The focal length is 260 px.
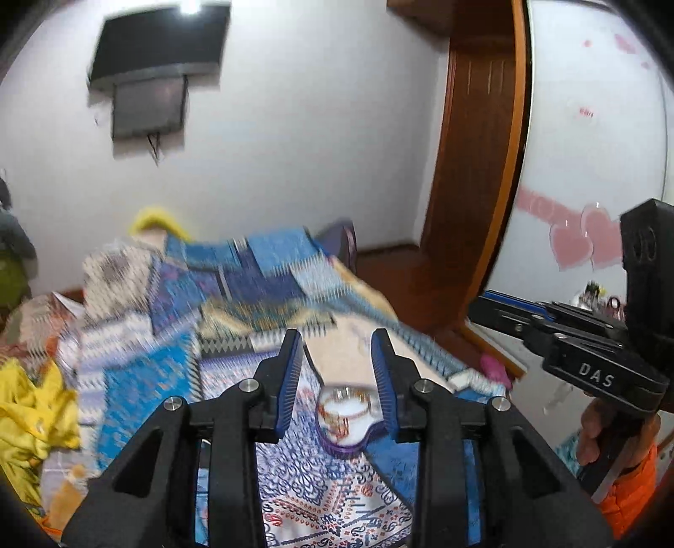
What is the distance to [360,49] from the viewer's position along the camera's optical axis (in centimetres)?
123.1

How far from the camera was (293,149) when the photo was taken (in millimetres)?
1391

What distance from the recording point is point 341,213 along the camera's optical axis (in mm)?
1798

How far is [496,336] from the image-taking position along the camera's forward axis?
1.16 m

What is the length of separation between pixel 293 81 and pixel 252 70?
25.6 centimetres

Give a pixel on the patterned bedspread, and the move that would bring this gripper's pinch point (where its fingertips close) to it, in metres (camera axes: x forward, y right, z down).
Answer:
[177, 380], offset (0.151, -0.218, 0.112)

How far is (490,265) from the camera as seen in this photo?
1.12 meters

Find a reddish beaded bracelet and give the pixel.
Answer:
[337,415]

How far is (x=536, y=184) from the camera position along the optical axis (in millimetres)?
840

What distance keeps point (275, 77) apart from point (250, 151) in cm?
45.8

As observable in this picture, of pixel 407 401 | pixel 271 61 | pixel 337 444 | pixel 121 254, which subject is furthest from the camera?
pixel 271 61

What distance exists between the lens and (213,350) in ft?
1.12

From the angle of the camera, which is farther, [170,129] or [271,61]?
[271,61]

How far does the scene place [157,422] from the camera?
2.17 inches

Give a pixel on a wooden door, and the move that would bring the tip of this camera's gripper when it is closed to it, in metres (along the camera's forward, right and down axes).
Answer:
(476, 169), offset (1.493, 1.033, -0.798)

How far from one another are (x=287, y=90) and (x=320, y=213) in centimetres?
83.9

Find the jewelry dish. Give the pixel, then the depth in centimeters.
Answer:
(343,451), 23.3 centimeters

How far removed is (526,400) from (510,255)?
665mm

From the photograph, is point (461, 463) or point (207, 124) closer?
point (461, 463)

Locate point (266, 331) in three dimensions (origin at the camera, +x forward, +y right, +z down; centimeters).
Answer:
(40.2, -11.5, 9.6)

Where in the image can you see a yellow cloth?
(34,413)

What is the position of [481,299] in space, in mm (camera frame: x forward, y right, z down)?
(151, 94, 18)
